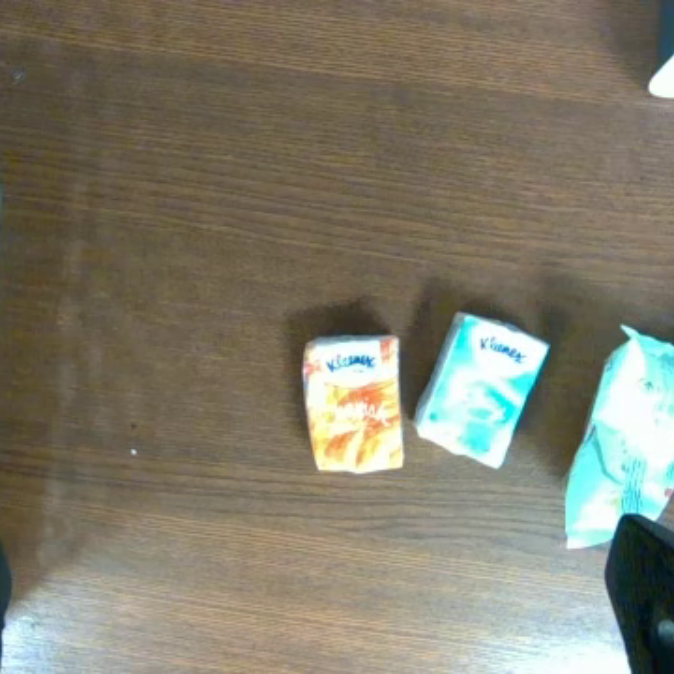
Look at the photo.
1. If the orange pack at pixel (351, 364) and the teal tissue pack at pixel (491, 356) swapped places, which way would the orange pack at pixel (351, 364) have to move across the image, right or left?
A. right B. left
A
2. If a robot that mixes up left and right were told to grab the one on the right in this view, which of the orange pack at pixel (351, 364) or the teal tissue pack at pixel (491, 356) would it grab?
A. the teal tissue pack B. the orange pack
B
